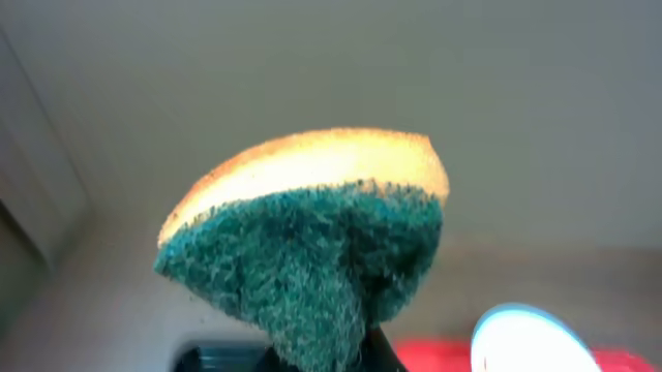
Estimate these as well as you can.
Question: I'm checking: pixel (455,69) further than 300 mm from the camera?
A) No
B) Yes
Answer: B

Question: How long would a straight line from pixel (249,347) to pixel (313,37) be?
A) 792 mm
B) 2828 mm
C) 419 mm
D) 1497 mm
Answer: C

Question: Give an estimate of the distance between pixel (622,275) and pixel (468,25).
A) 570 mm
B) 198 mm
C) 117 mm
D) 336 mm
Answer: A

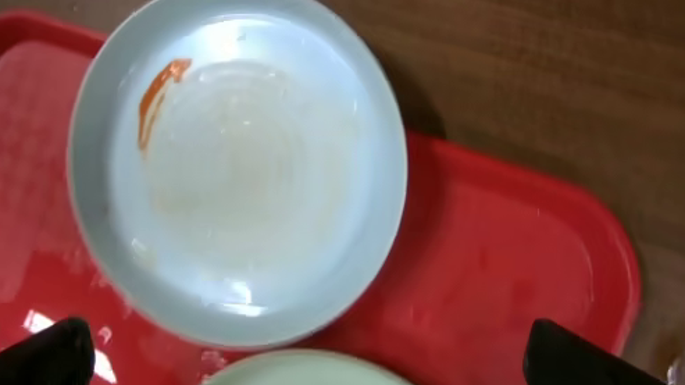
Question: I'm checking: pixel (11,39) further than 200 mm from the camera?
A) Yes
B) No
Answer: A

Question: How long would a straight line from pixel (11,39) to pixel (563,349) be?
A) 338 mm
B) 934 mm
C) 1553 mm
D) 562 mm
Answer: A

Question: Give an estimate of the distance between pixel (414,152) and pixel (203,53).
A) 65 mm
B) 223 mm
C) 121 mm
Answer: C

